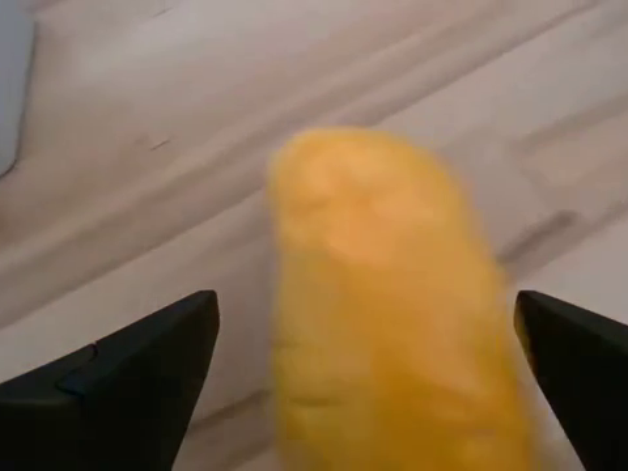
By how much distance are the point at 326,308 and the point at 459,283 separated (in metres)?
0.028

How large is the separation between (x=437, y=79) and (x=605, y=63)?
61 millimetres

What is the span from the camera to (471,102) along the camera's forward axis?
14.6 centimetres

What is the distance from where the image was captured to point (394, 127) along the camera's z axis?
0.145 metres

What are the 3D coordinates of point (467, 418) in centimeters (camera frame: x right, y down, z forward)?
(2.9, 3.4, 7.8)

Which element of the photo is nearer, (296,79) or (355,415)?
(355,415)

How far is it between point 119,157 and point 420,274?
0.374ft

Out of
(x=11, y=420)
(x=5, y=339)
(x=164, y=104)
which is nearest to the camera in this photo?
(x=11, y=420)

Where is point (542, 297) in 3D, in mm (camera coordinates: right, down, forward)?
(53, 15, 96)

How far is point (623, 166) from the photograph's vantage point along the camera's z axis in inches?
5.34

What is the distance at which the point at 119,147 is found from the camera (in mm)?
150

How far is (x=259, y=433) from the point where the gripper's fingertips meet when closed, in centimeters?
4.9

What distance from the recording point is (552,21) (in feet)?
0.504

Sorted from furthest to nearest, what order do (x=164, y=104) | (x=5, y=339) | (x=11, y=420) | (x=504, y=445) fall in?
1. (x=164, y=104)
2. (x=5, y=339)
3. (x=504, y=445)
4. (x=11, y=420)

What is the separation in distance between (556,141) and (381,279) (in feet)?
0.315

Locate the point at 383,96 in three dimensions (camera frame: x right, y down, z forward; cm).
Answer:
(2.5, -4.9, 14.9)

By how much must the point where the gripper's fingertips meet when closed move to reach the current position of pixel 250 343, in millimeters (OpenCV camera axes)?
(-34, 12, 19)

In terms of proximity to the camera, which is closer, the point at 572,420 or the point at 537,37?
the point at 572,420

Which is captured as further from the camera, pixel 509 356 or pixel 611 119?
pixel 611 119

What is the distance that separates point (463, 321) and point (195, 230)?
9.0cm

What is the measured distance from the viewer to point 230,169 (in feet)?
0.475

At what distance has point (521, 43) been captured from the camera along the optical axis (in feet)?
0.498

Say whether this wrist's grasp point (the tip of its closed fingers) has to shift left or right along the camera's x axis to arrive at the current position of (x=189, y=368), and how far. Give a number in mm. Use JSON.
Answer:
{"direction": "left", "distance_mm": 41}

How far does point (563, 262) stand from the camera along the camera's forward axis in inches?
5.04

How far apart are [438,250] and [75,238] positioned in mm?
117

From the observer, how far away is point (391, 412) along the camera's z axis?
78 mm

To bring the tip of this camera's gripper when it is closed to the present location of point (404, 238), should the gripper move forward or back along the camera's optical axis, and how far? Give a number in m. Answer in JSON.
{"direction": "back", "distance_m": 0.019}
